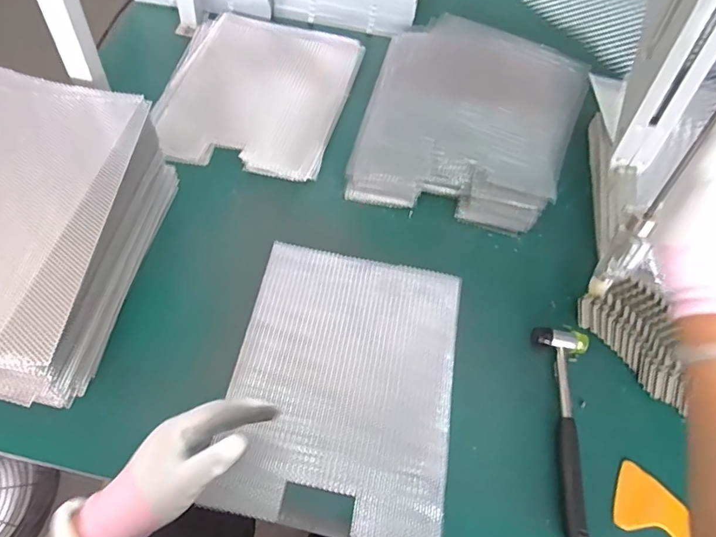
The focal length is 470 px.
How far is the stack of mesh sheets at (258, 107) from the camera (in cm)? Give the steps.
Endpoints: (168, 81), (339, 115)
True size ≈ 28.1 cm
Apparent size = √((339 − 168)² + (115 − 81)²) = 174 px
Depth = focal length × true size ÷ apparent size = 470 × 28.1 ÷ 174 = 75.9 cm
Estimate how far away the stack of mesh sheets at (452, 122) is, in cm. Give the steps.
Endpoints: (369, 98), (563, 158)
True size ≈ 30.9 cm
Apparent size = √((563 − 369)² + (158 − 98)²) = 203 px
Depth = focal length × true size ÷ apparent size = 470 × 30.9 ÷ 203 = 71.5 cm
